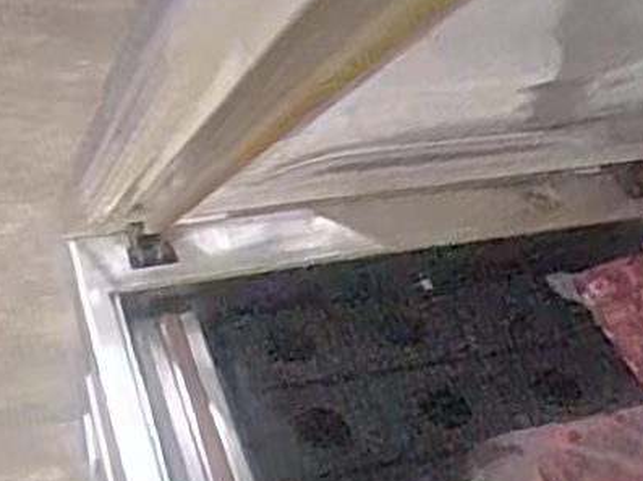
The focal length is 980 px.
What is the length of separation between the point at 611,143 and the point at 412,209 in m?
0.188

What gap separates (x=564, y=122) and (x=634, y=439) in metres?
0.310

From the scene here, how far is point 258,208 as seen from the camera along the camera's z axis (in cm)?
79.3

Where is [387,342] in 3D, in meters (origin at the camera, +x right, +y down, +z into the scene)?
(0.051, 0.079, 0.766)

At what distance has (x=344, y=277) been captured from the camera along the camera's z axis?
0.799 metres

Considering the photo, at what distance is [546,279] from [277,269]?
226mm

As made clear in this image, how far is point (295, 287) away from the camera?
2.583ft

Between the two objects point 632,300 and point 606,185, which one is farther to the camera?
point 606,185

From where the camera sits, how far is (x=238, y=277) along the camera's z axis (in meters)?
0.781

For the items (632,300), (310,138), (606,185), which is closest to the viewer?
(310,138)

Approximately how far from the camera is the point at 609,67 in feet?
2.619

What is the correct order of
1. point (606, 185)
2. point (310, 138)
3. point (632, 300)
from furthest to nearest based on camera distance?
1. point (606, 185)
2. point (632, 300)
3. point (310, 138)

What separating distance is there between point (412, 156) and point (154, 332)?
0.803ft

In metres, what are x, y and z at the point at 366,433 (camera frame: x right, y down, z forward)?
(0.033, 0.139, 0.716)

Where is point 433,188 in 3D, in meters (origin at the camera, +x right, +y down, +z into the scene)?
(0.095, -0.044, 0.838)

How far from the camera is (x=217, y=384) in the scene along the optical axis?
0.723 m

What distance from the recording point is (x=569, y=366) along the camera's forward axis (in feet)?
2.512

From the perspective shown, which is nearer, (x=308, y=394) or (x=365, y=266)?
(x=308, y=394)

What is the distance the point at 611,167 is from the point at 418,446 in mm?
340

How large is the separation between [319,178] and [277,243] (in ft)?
0.222

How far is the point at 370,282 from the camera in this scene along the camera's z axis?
0.799 metres

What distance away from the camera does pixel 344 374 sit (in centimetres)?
74.5
